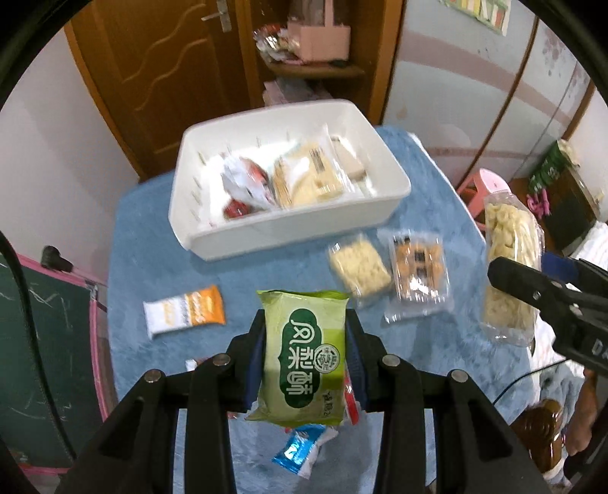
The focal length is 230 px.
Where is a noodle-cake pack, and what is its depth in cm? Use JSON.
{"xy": [359, 269], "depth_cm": 28.7}
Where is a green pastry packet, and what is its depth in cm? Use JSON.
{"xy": [304, 353], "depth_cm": 9.5}
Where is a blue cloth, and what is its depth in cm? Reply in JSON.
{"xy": [266, 273], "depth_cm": 31.8}
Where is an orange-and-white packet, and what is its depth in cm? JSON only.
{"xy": [184, 310], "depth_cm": 27.7}
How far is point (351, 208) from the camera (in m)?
0.279
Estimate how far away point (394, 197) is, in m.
0.274
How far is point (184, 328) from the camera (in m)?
0.285
